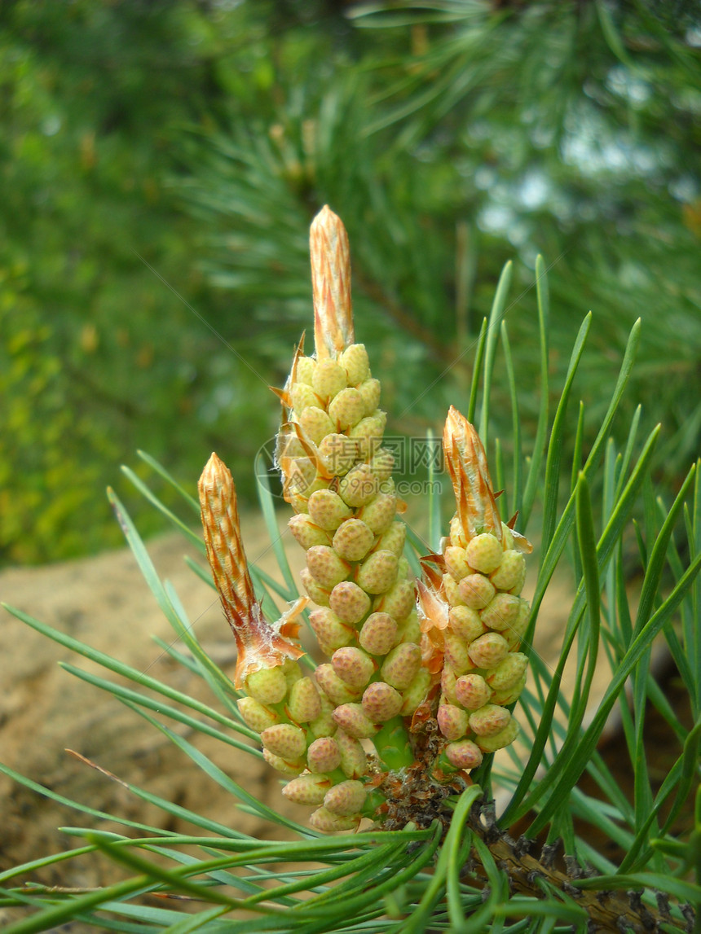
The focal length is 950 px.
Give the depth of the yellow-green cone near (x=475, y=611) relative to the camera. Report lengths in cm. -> Around 11.0 cm.
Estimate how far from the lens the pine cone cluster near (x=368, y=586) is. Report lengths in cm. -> Around 11.2 cm.
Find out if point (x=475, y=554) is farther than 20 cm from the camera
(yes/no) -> No.
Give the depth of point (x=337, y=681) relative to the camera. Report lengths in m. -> Around 0.115 m.
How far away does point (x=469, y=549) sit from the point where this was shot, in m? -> Around 0.109 m.
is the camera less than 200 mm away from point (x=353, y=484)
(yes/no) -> Yes.
